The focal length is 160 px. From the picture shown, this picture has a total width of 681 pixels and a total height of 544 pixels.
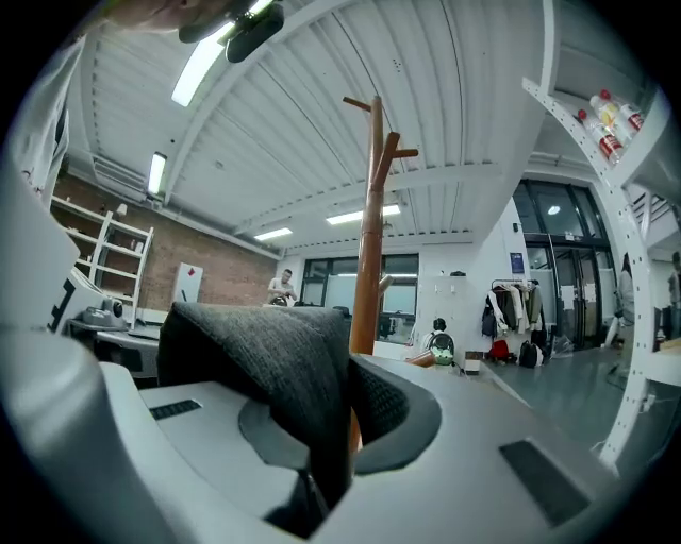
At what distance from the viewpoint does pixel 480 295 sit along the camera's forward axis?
250.8 cm

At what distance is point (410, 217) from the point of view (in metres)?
2.88

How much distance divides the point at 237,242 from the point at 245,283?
3.900 feet

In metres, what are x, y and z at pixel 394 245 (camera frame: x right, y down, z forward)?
(1.215, -0.664, 3.672)

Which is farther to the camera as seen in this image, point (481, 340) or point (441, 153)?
point (481, 340)

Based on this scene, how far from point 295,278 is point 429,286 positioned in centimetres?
364.7

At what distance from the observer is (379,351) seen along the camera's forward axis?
3.54 metres

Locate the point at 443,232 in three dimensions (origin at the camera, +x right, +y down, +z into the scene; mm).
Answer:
(2206, -923, 3144)

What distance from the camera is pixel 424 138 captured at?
1344 mm

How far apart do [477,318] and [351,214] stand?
2.97 metres

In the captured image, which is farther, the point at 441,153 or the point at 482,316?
the point at 482,316

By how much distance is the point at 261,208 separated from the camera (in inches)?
119.32

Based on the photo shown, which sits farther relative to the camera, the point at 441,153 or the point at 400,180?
the point at 400,180

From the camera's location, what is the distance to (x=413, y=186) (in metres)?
1.82

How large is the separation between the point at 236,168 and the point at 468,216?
402.0 centimetres

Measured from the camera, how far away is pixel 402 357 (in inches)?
115.84

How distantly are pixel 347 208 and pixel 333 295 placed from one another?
242.9 cm

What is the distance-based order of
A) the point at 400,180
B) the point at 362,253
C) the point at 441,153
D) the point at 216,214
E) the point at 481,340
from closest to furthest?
the point at 362,253
the point at 441,153
the point at 400,180
the point at 481,340
the point at 216,214

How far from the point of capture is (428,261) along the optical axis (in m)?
3.21

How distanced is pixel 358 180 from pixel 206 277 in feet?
13.76

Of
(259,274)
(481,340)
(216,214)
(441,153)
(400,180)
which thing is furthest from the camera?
(259,274)

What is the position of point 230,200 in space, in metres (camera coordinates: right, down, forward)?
(-2.300, -1.511, 2.724)

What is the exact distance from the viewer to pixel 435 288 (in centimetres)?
267.6
